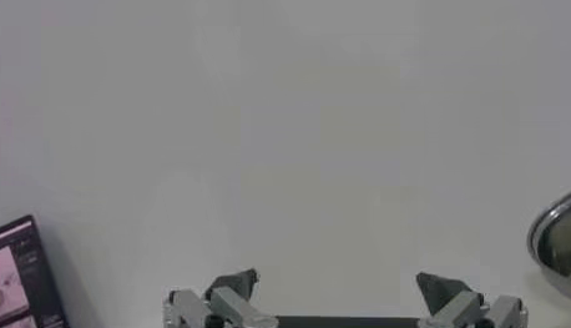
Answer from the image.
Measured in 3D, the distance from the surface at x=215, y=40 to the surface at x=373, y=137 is 31 cm.
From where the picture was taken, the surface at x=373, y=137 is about 66 cm away.
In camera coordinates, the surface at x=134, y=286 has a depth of 76 cm.
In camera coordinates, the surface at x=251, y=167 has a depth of 70 cm.
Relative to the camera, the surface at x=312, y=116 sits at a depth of 67 cm.
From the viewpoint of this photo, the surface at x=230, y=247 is 72 cm away.
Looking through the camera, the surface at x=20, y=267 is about 77 cm away.
